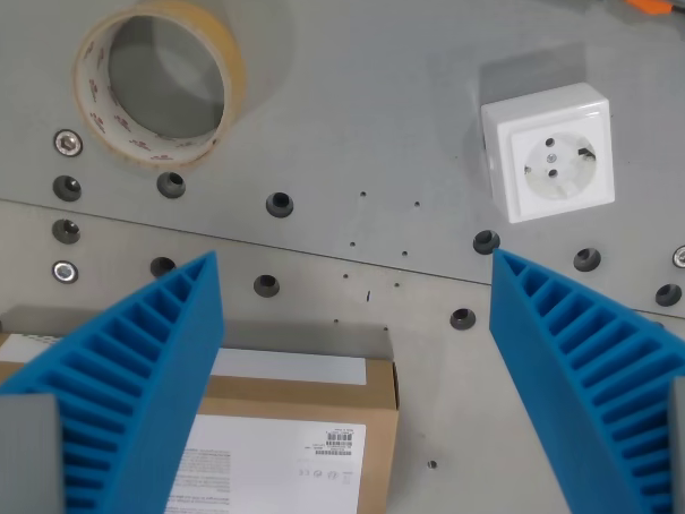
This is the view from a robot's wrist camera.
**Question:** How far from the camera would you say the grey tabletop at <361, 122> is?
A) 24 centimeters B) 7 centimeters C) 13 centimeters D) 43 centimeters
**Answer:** D

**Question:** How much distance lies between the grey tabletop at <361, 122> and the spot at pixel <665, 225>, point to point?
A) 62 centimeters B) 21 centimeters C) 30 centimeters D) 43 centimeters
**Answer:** B

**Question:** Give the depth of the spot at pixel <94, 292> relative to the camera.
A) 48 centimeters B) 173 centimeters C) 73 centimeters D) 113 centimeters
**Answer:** A

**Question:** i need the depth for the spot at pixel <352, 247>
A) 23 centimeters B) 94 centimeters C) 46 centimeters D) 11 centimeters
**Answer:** C

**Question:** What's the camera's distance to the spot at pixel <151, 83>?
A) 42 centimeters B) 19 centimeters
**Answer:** A

